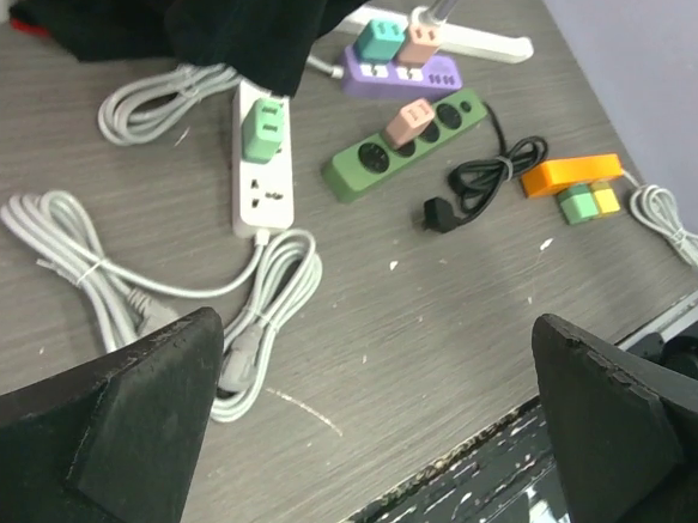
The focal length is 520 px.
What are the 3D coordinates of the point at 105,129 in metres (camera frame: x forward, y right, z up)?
(0.453, -0.207, 0.113)

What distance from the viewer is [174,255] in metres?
0.454

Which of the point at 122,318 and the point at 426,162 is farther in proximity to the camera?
the point at 426,162

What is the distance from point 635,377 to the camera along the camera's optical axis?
8.9cm

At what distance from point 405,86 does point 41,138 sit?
0.374 m

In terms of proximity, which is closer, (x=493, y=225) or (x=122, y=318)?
(x=122, y=318)

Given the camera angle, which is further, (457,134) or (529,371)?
(457,134)

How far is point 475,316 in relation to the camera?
563 mm

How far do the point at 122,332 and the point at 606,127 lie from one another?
75.3 centimetres

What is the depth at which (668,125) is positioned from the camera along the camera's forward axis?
2.500 ft

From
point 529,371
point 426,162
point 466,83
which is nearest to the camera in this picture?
point 529,371

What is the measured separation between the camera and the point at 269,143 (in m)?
0.449

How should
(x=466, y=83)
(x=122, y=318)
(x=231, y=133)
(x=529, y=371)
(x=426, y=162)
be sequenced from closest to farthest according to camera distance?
(x=122, y=318) < (x=231, y=133) < (x=529, y=371) < (x=426, y=162) < (x=466, y=83)

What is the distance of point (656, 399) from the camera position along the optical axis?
0.078m

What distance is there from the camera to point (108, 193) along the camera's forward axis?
1.473 feet

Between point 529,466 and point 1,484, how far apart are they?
1.796ft

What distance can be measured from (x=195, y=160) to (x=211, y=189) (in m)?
0.032

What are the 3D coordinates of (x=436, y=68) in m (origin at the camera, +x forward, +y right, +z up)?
(0.626, 0.108, 0.237)

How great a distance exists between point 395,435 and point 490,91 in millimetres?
481

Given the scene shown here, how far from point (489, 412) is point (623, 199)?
1.408ft

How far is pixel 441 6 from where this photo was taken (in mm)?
625

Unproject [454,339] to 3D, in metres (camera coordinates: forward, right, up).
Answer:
(0.541, 0.112, -0.082)

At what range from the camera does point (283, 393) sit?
0.451m
